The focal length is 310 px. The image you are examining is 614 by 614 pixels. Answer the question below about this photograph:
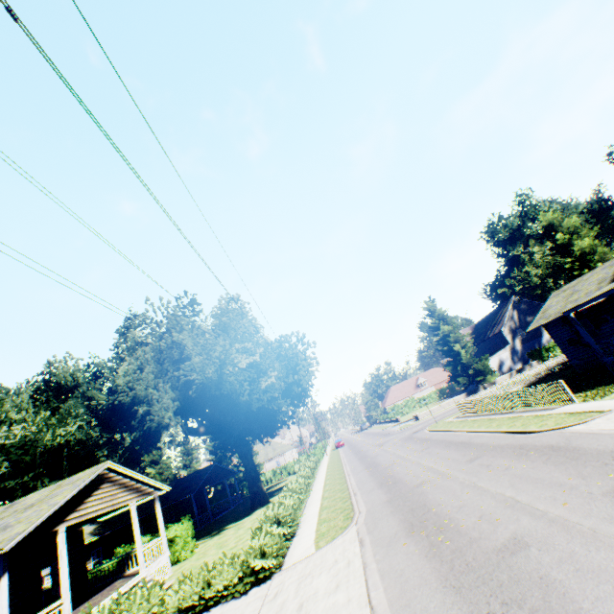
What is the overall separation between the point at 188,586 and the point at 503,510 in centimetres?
1106

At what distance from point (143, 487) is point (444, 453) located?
18.3 meters

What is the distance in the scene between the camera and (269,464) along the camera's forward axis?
74.6m

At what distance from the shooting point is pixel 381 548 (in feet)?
30.7

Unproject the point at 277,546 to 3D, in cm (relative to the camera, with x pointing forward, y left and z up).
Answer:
(1204, 115, -939)

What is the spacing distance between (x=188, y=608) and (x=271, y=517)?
4.57 metres

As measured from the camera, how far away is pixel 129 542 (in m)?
29.9

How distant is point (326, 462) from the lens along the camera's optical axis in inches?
1652

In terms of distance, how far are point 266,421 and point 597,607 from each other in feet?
95.7

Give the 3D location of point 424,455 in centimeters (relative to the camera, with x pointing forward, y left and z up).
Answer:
(1977, -757, -954)

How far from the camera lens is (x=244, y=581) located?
1072 centimetres

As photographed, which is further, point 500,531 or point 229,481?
point 229,481

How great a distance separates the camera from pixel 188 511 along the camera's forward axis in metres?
38.8

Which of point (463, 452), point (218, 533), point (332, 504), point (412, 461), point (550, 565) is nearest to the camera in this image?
point (550, 565)

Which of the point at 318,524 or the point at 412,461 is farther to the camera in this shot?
the point at 412,461

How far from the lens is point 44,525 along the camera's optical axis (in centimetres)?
1234

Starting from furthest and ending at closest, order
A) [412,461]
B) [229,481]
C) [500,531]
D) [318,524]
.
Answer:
[229,481] → [412,461] → [318,524] → [500,531]

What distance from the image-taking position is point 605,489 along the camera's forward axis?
7230 millimetres

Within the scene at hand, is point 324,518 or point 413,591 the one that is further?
point 324,518

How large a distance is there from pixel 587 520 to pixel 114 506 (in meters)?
19.7

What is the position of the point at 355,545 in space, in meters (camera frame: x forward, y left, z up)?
(10.40, -1.64, -8.08)

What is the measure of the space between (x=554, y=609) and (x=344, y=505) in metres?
12.7

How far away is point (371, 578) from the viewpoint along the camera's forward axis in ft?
25.9
